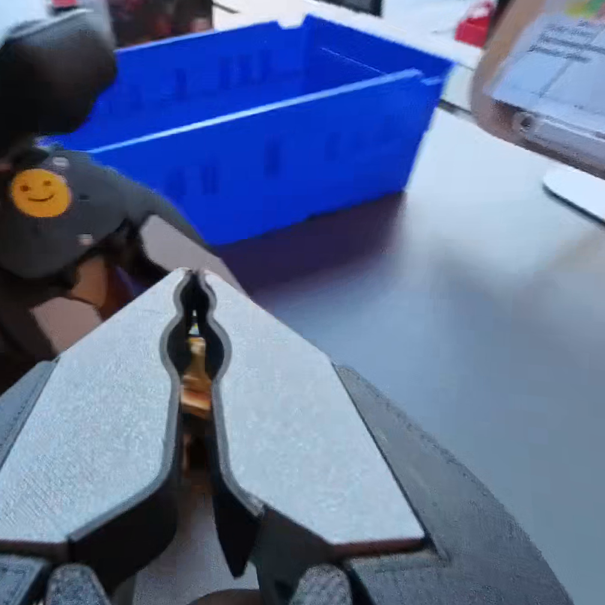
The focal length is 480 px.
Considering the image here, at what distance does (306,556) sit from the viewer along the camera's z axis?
6.6 centimetres

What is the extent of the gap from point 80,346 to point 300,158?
0.948 feet

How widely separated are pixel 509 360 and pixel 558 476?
71mm

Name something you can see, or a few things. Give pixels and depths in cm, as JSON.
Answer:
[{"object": "blue bin", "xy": [276, 130], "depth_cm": 32.7}]

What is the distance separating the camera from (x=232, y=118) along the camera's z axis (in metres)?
0.304

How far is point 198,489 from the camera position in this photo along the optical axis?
0.223 metres

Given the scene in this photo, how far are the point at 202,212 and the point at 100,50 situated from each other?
0.631ft

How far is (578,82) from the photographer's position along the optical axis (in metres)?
0.354

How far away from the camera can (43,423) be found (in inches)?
2.88

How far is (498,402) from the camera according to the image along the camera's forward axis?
27.8cm

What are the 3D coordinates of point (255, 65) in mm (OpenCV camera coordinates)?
(-55, -240, 500)

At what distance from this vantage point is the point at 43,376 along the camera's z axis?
8.3 centimetres

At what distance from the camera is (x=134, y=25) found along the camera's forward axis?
2.546 feet

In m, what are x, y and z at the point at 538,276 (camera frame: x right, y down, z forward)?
(0.145, -0.016, 0.360)
